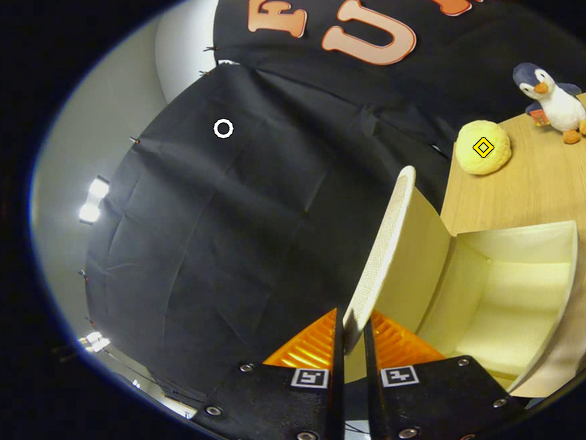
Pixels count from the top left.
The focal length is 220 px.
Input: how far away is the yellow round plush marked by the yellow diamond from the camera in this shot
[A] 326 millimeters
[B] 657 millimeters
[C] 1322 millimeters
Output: A
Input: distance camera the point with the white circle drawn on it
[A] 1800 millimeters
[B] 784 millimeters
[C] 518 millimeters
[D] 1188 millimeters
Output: B
